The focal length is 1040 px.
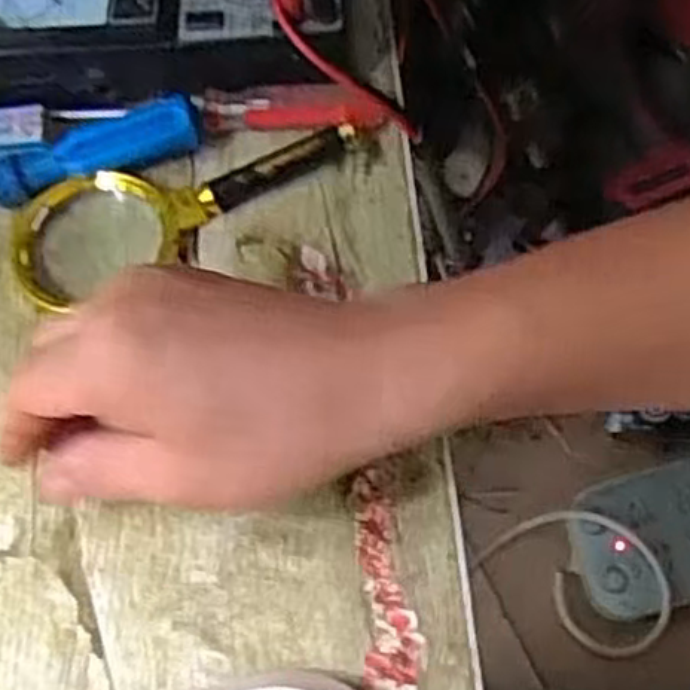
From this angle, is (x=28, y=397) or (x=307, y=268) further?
(x=307, y=268)

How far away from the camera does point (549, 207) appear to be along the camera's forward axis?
877mm

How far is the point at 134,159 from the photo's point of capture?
462 millimetres

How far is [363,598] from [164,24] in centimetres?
25.5

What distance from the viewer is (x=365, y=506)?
1.282 feet

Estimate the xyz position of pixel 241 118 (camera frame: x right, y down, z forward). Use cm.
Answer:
(-4.4, -9.9, 47.6)

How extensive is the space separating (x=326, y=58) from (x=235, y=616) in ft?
0.765

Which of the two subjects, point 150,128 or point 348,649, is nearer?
point 348,649

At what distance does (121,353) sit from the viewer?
0.331m

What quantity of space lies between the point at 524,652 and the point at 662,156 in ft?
1.366

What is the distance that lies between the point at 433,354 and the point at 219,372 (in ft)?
0.219

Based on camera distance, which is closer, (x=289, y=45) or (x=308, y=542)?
(x=308, y=542)

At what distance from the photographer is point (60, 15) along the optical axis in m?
0.470

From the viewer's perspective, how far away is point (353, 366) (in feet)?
1.080

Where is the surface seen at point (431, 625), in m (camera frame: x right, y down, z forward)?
(0.031, 0.101, 0.367)

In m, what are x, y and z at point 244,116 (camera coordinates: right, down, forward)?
(-0.043, -0.099, 0.474)

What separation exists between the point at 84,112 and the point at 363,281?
0.151 m

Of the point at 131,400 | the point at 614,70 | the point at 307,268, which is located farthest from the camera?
the point at 614,70

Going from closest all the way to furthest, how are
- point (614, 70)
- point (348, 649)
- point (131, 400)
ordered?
point (131, 400)
point (348, 649)
point (614, 70)

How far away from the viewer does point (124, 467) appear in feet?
1.165

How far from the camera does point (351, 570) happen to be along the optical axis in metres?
0.380

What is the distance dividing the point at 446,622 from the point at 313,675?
51mm

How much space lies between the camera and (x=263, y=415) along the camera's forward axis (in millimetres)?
326
